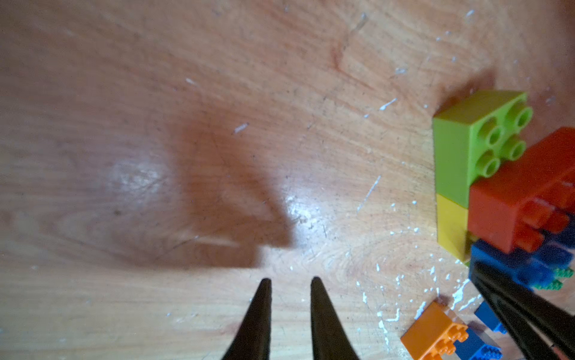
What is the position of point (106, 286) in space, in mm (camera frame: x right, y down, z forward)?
(-77, 44, 84)

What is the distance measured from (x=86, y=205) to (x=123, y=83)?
0.140 feet

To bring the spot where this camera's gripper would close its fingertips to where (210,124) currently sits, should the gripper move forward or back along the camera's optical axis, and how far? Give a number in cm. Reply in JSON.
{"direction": "back", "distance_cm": 2.2}

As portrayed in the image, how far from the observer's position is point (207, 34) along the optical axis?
0.208ft

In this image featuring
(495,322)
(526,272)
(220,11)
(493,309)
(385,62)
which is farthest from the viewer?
(495,322)

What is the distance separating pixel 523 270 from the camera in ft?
0.361

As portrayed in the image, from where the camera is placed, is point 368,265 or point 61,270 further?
point 368,265

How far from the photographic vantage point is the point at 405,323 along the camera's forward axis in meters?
0.184

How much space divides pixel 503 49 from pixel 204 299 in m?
0.194

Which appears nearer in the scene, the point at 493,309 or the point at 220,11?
the point at 220,11

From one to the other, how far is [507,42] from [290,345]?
21.1 centimetres

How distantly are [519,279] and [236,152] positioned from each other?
16.5cm

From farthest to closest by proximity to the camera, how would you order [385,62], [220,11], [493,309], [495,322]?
[495,322], [493,309], [385,62], [220,11]

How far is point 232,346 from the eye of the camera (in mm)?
61

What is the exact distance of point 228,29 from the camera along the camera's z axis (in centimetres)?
6.5

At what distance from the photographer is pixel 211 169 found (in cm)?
7.9

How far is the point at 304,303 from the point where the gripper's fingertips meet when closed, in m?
0.044

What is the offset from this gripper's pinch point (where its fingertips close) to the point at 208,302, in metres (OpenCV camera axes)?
(-0.042, 0.012, 0.009)

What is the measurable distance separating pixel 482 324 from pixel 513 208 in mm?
259

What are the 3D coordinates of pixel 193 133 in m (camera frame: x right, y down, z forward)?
(-0.035, -0.014, 0.073)

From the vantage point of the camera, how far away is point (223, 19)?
0.063 m

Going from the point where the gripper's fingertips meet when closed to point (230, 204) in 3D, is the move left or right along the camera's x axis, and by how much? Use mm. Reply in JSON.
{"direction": "left", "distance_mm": 26}

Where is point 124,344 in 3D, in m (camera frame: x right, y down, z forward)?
(-0.081, 0.077, 0.098)

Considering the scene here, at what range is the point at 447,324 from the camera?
16.9 centimetres

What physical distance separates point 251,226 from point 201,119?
0.049 meters

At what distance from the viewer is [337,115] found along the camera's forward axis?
3.44 inches
